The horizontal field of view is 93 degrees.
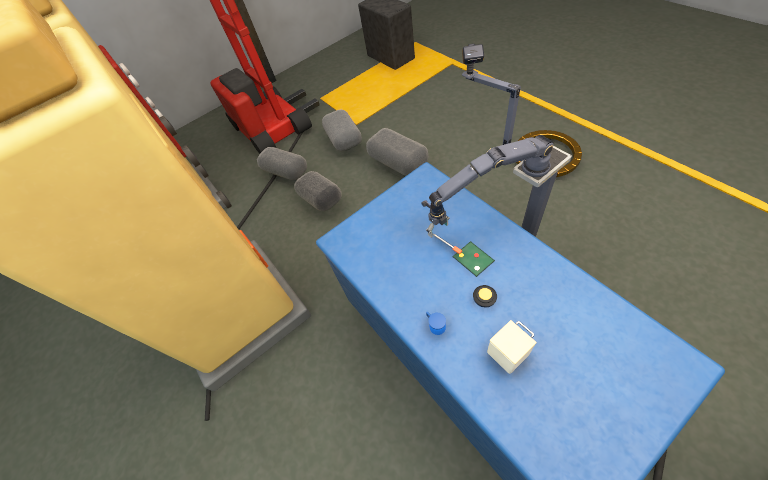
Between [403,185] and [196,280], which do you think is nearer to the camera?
[196,280]

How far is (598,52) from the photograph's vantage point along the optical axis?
3.91 m

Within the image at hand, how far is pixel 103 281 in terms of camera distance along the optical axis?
59.51 inches

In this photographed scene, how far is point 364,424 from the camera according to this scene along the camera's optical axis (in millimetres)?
2195

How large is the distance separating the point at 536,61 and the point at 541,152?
293.3 centimetres

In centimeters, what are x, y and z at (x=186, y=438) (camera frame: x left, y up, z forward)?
(123.7, -124.4, 229.8)

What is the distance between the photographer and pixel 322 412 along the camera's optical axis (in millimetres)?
2268

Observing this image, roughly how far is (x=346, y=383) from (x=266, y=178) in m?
2.13

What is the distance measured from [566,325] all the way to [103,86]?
1.88 metres

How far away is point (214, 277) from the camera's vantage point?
188.3cm

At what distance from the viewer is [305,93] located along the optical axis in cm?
411.9

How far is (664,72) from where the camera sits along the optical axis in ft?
11.73

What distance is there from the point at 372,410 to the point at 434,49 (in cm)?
403.2

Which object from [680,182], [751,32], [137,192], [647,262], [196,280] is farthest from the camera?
[751,32]

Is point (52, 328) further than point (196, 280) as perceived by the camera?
Yes

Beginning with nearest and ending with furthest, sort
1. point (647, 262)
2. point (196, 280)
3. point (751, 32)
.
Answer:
1. point (196, 280)
2. point (647, 262)
3. point (751, 32)

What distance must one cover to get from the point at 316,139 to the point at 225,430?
2688mm

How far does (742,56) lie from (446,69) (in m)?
2.83

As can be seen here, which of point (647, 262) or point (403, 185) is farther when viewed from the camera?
point (647, 262)

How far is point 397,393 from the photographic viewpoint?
2.27 metres

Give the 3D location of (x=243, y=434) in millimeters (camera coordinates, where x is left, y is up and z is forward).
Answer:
(867, -1200, 2262)

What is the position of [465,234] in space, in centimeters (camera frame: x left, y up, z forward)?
(-40.9, 2.8, 183.9)

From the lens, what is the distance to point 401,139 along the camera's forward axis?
3133 mm
